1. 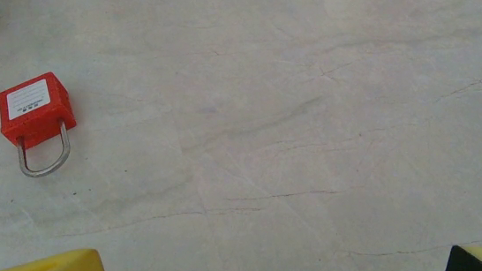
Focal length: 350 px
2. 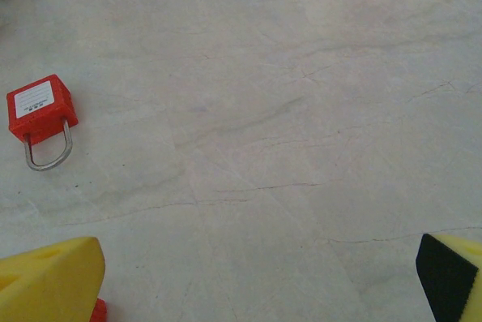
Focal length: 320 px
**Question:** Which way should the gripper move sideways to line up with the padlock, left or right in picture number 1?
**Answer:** Left

